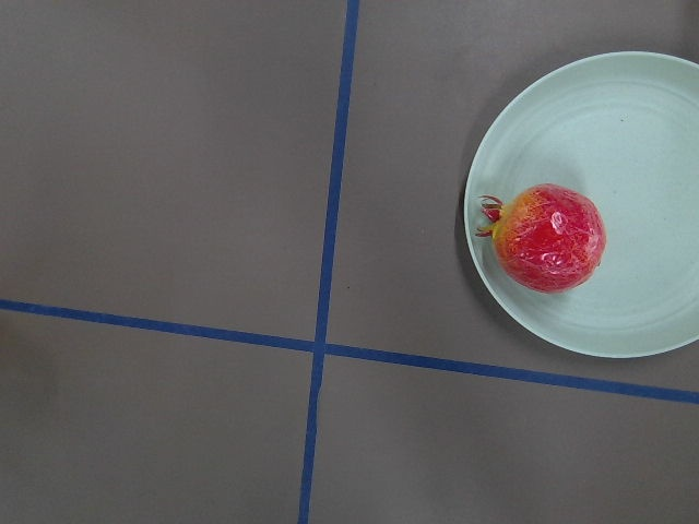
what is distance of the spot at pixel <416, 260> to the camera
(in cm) approx. 43.3 centimetres
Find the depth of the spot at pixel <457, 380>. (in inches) approx. 17.3 inches
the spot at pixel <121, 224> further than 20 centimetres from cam yes
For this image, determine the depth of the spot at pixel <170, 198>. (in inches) approx. 18.1 inches
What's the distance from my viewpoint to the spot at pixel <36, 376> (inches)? approx. 19.7 inches
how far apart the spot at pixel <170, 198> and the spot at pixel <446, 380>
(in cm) approx. 29.6 centimetres
